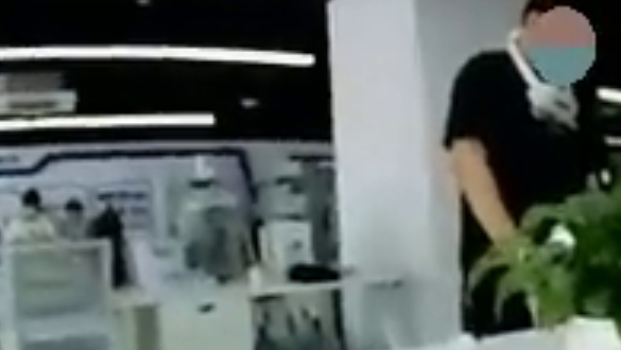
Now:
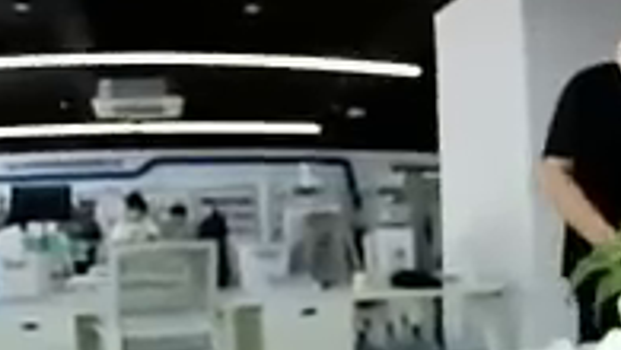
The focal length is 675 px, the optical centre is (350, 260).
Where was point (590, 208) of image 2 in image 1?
[496, 201]
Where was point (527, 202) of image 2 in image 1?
[423, 190]
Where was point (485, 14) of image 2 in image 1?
[378, 1]
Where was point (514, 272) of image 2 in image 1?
[411, 262]
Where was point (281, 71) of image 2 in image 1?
[175, 62]
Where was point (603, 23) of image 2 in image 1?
[494, 8]
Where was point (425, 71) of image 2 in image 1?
[318, 59]
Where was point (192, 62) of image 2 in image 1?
[86, 55]
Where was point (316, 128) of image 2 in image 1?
[210, 119]
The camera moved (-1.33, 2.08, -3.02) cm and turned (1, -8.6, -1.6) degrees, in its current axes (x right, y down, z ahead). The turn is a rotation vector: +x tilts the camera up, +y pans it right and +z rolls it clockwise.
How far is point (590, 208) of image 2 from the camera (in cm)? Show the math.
Match in image 1: (496, 201)
Lens distortion: too large to triangulate
Depth by eye ≈ 156.1 cm
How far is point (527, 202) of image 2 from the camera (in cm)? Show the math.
Match in image 1: (423, 190)
Lens distortion: small
Without the rotation = (423, 190) rotated by (-1, 8.6, 1.6) degrees = (530, 204)
Disparity in x = 530 - 527 = 3 px, too small to triangulate
Depth by eye ≈ 322.3 cm
